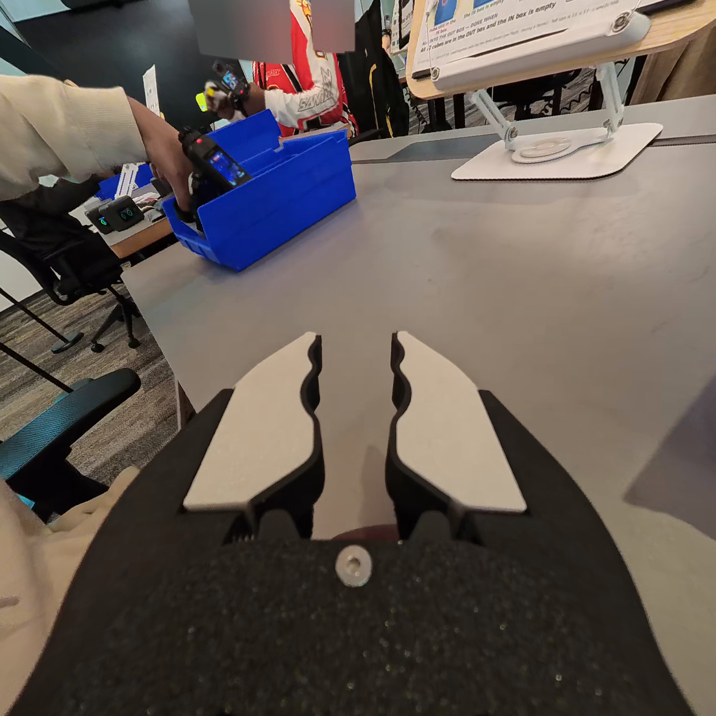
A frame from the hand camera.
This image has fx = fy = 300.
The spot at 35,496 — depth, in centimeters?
About 38.3 centimeters from the camera.

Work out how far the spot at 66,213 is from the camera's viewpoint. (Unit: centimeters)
173.3 centimeters or so.

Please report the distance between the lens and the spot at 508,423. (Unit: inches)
I'd estimate 3.2 inches.

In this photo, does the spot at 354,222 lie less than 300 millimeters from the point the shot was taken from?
no

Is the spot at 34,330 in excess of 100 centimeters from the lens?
yes

